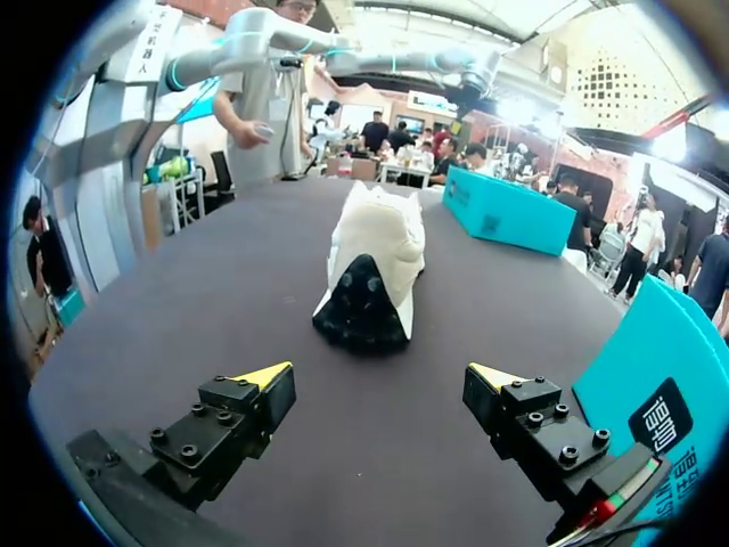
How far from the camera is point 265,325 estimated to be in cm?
21.1

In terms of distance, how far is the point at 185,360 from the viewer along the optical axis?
0.493 feet

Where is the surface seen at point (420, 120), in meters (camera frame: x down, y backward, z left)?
(-4.360, -5.431, -1.085)

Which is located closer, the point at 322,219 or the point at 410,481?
the point at 410,481

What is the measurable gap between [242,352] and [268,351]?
0.03m

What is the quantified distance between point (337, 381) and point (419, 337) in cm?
9.3

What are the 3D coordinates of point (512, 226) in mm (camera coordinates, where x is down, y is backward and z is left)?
(-129, -502, -312)

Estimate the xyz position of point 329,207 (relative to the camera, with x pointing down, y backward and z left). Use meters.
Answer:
(-0.181, -0.571, 0.128)

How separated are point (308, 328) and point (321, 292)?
0.204 ft

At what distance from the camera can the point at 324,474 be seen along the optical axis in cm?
10.7

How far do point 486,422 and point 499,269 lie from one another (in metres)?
0.37

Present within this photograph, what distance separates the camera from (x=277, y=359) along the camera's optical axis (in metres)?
0.18

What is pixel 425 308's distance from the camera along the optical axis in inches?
10.66

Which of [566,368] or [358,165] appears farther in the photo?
[358,165]

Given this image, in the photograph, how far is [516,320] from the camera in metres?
0.27

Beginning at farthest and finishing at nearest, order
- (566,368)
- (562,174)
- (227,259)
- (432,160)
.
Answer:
1. (432,160)
2. (562,174)
3. (227,259)
4. (566,368)

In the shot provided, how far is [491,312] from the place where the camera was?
0.28 metres

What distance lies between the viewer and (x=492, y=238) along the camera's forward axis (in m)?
0.52

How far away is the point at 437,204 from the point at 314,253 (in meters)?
0.57

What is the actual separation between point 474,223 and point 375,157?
8.803 ft

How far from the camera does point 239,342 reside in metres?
0.18

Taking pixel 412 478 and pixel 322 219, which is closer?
pixel 412 478

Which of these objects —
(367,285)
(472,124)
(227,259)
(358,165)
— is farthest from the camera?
(472,124)
